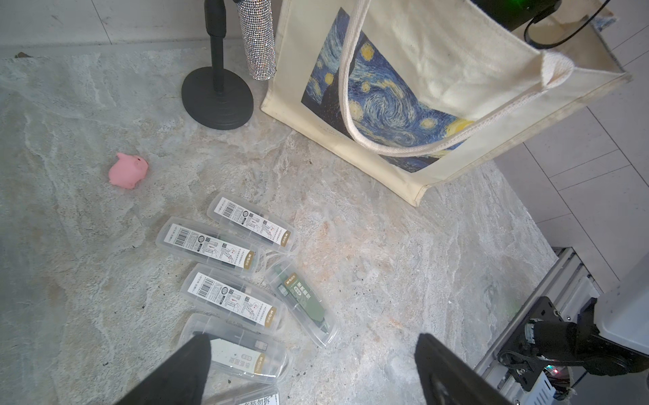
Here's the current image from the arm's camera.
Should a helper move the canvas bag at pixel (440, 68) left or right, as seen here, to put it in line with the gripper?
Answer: left
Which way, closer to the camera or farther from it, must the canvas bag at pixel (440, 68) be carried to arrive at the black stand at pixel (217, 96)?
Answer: farther
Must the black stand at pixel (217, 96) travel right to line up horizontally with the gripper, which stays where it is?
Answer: yes
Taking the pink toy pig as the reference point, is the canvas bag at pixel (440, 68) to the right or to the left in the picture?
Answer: right
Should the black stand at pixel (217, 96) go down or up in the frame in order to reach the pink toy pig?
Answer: down
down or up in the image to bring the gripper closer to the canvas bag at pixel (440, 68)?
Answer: up
